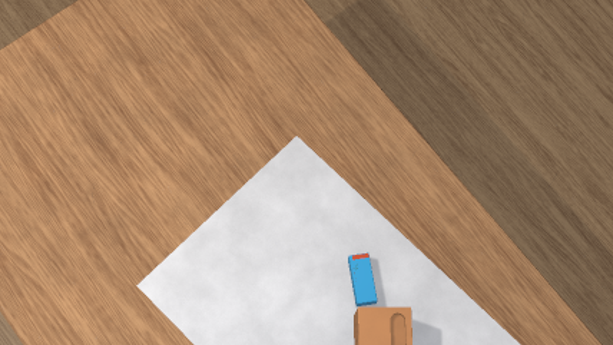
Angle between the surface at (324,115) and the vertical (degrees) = 90
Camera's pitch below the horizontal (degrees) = 71
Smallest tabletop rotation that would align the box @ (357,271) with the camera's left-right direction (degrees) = 81
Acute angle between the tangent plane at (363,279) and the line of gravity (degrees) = 89
